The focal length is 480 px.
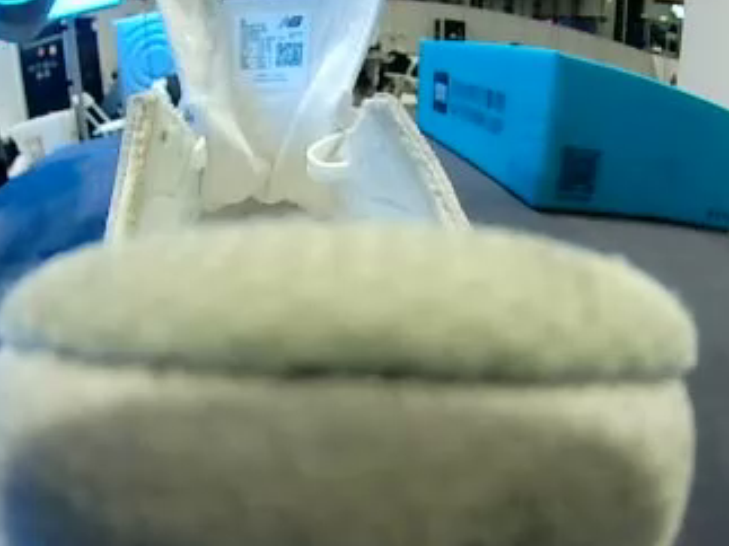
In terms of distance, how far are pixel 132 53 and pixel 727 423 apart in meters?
3.425

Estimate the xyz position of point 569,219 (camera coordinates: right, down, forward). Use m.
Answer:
(0.177, -0.053, 0.388)

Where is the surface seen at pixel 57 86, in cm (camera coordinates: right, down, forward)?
(-293.5, -208.2, 381.0)

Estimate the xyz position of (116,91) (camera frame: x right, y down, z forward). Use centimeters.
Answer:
(-216.1, -179.1, 371.4)

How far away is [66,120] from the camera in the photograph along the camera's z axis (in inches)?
141.00

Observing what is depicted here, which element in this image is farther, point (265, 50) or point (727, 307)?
point (727, 307)

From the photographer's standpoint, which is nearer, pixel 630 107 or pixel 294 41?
pixel 294 41

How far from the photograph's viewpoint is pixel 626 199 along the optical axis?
0.404 metres

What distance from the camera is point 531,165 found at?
0.399 m

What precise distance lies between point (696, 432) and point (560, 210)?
0.867ft

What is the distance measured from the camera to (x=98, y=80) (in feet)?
12.606

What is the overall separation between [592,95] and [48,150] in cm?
458.6

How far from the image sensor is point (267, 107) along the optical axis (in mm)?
156

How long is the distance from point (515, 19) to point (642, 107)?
6847 millimetres

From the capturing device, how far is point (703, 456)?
0.155 m

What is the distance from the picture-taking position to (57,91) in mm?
3827

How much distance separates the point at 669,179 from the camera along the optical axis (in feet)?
1.317

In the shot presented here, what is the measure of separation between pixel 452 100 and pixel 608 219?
0.812ft

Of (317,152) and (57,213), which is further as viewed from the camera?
(57,213)

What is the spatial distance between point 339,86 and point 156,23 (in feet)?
10.677

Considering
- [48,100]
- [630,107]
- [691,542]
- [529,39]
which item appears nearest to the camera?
[691,542]

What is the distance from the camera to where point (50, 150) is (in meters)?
3.606

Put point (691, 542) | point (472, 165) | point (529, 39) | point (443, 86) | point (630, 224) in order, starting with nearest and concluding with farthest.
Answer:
1. point (691, 542)
2. point (630, 224)
3. point (472, 165)
4. point (443, 86)
5. point (529, 39)
